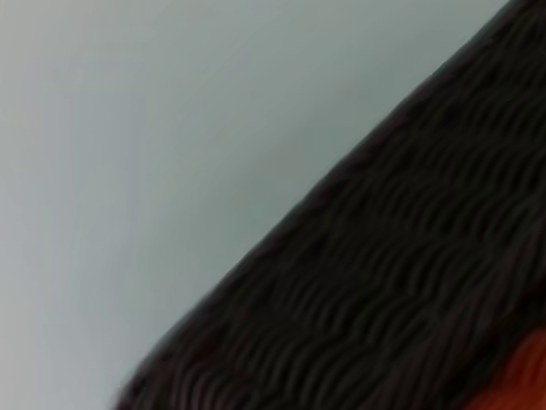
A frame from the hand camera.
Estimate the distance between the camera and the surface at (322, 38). 28.1 centimetres.
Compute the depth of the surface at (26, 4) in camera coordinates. 22.6 centimetres.
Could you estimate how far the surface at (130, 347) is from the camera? 27.2 centimetres.
